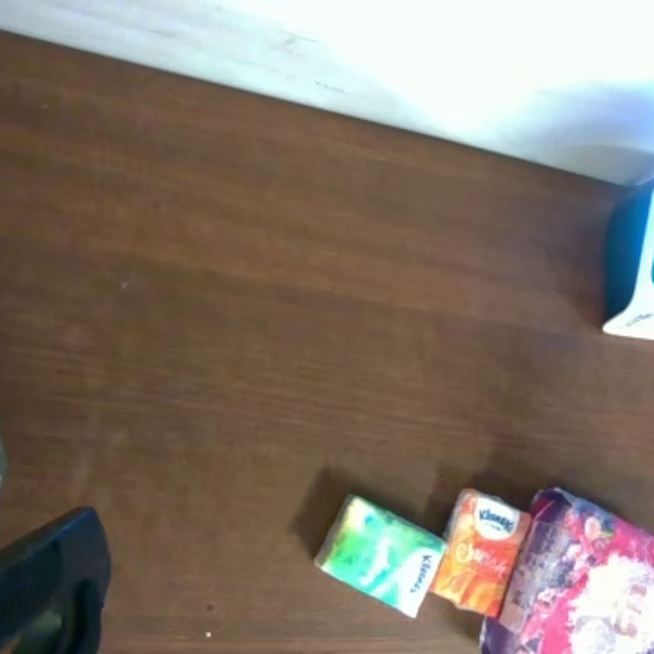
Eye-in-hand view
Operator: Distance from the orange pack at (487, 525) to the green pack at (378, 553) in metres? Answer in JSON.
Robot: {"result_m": 0.083}
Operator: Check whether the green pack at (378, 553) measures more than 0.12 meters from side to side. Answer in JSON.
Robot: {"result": false}
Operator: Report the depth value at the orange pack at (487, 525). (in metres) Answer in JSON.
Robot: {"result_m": 0.422}
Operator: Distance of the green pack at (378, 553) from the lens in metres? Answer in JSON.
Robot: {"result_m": 0.392}
